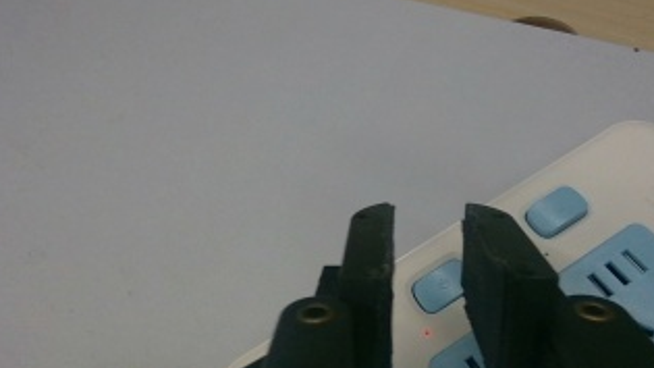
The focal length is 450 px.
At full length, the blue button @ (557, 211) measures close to 1.8 cm.
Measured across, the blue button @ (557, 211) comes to 1.2 cm.
